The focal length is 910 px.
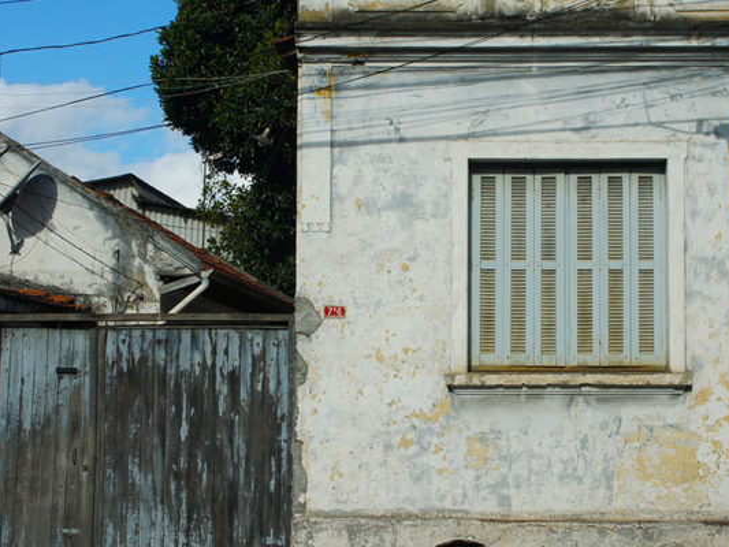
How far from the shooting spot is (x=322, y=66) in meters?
7.05

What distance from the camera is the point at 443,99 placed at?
7.06 meters

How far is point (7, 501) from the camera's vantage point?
693cm

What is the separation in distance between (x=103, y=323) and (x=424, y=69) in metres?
3.22

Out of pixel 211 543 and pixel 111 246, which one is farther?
pixel 111 246

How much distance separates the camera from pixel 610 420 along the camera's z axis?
688cm

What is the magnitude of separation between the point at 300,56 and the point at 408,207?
1430mm

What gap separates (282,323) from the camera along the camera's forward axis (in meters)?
6.99

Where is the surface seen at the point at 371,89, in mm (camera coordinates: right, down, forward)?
(52, -1422, 7059)

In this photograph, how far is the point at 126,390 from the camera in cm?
700

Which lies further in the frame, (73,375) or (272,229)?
(272,229)

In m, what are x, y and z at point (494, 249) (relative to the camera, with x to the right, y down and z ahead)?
(1.01, -0.19, 7.16)

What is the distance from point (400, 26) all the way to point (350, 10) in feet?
1.40

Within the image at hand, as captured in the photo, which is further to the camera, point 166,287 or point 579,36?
point 166,287

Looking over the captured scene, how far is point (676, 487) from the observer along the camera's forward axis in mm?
6863

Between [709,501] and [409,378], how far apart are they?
2387 mm

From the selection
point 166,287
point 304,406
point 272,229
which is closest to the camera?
point 304,406

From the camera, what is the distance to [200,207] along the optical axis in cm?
1675

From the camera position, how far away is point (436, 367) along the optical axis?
22.6 ft

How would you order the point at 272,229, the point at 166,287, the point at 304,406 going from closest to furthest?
the point at 304,406 < the point at 166,287 < the point at 272,229

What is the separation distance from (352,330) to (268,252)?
9065 millimetres

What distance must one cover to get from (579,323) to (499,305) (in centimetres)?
62

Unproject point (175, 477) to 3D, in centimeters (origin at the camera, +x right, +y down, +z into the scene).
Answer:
(-145, 157, 695)
